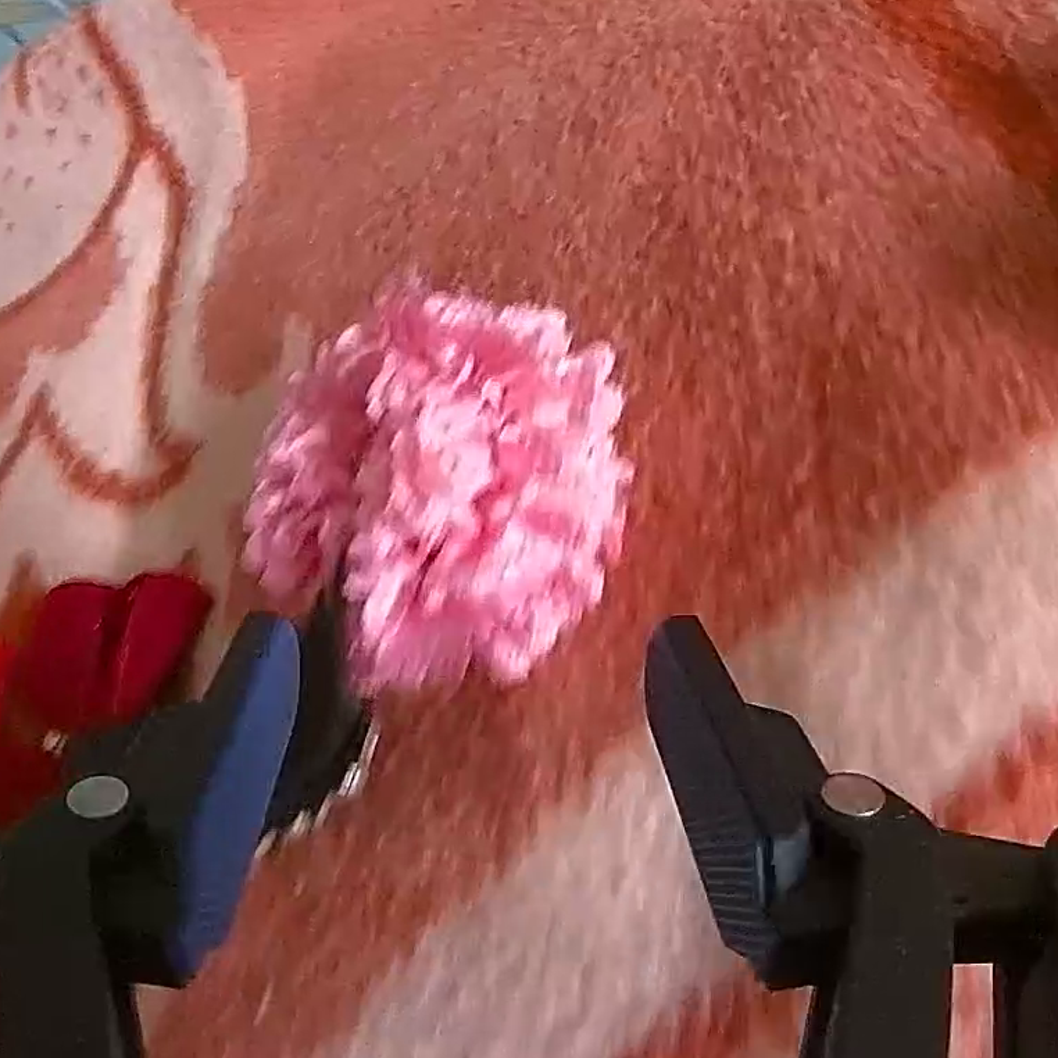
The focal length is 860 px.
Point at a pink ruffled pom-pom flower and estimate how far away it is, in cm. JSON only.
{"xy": [444, 474], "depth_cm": 16.1}
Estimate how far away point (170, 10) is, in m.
0.346
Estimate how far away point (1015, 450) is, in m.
0.128
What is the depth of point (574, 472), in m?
0.161
